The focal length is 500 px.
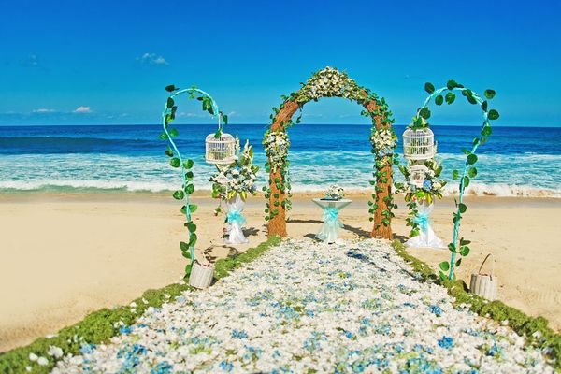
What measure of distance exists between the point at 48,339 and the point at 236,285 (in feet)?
9.43

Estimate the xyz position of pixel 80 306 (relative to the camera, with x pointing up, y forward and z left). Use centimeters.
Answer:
(-156, 654, 261)

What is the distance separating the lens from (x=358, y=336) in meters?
5.19

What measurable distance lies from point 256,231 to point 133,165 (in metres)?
18.2

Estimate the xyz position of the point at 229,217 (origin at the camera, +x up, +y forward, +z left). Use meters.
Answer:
(-0.61, 10.06, 1.03)

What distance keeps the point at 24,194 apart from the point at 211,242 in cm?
1117

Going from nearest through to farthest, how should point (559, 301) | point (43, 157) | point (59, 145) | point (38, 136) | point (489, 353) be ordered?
point (489, 353), point (559, 301), point (43, 157), point (59, 145), point (38, 136)

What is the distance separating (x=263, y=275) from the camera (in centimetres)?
755

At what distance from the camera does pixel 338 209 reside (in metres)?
9.96

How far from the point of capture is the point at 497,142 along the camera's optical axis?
45.8 metres

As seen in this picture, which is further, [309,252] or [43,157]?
[43,157]

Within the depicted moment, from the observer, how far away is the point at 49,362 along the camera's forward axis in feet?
13.9

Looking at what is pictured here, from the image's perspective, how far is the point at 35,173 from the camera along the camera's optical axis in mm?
23969

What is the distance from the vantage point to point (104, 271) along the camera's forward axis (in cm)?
811

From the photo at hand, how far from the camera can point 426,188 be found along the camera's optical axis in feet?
30.8

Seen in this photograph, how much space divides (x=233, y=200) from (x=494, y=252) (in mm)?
5111

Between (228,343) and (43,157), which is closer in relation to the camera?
(228,343)

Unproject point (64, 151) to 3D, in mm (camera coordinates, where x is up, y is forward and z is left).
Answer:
(2554, 36438, 15700)

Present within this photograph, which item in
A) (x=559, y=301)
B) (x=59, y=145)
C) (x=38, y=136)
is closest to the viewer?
(x=559, y=301)

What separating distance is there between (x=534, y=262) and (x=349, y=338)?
17.3 feet

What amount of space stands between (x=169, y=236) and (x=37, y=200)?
8.31 metres

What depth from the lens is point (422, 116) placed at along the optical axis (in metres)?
6.80

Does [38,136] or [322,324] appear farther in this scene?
[38,136]
